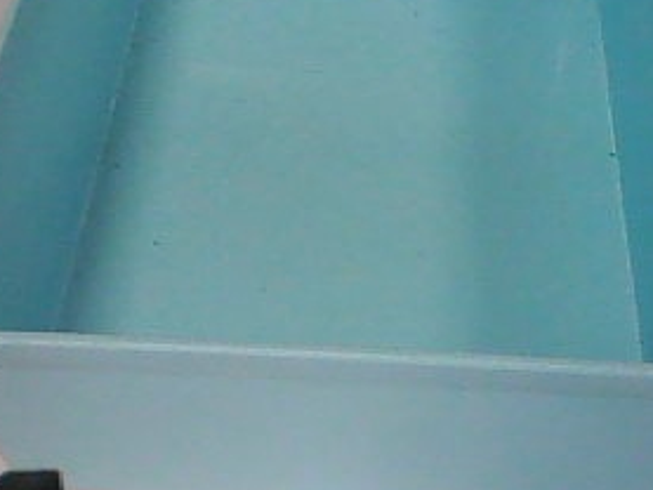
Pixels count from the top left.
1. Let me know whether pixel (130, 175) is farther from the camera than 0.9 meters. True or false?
False.
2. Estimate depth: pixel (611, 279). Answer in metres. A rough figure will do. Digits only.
0.45
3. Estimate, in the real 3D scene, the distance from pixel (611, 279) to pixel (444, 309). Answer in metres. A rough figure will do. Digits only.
0.07
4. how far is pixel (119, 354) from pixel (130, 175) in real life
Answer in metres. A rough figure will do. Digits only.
0.18
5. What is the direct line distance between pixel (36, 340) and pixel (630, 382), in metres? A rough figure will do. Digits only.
0.16
